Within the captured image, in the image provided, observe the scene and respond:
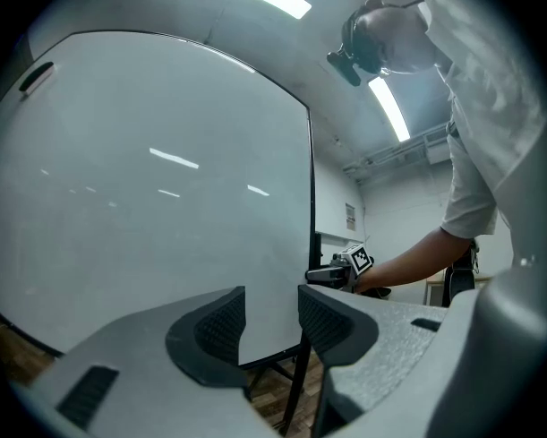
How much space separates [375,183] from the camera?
302.4 cm

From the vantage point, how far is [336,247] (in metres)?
2.424

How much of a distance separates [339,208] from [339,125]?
159.8 centimetres

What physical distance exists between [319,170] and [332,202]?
0.662 m

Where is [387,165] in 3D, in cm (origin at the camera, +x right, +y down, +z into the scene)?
(291.9, -138.3, 275.7)

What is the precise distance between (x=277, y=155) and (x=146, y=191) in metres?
0.289

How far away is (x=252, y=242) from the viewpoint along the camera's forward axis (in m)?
0.252

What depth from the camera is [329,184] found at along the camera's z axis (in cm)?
252.4

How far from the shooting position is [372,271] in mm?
313

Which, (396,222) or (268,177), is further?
(396,222)

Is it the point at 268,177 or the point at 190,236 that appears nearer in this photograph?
the point at 190,236

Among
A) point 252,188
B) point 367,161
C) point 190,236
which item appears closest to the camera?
point 190,236

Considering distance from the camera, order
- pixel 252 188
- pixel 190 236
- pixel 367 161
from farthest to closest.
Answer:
1. pixel 367 161
2. pixel 252 188
3. pixel 190 236

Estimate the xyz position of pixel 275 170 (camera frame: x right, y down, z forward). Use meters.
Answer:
(0.004, -0.116, 0.312)

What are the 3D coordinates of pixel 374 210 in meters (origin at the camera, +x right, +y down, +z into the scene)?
(2.553, -0.230, 2.969)

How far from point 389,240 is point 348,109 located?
281.1 centimetres

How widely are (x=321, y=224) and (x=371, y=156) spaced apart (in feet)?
6.101

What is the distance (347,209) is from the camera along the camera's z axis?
109.50 inches

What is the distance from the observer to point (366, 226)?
308.0cm

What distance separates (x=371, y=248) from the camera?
2.861 meters

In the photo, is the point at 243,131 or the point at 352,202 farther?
the point at 352,202

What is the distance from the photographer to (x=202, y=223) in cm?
20.0

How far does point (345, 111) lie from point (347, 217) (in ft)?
6.747
